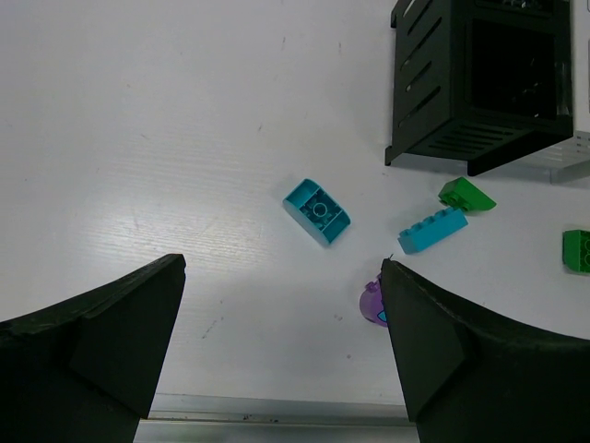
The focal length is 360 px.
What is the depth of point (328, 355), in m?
0.364
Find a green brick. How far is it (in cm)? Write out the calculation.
Pixel: (459, 194)
Endpoints: (445, 183), (480, 211)
Span in pixels = √((480 - 445)² + (211 - 183)²) = 45 px
Physical span ≈ 4.5 cm
Distance from the camera = focal length × physical span / span in pixels = 360 × 4.5 / 45 = 36.0 cm
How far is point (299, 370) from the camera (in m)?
0.359
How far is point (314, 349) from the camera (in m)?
0.363
